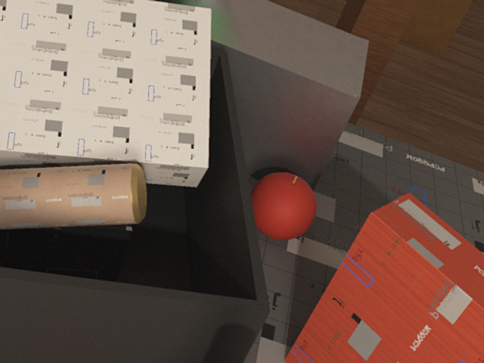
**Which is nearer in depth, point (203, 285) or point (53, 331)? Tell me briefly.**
Looks like point (53, 331).

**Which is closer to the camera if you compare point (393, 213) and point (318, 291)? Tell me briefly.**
Point (393, 213), it seems.

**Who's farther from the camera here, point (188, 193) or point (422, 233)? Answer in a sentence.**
My answer is point (188, 193).

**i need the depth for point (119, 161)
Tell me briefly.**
Looks like 676 mm.

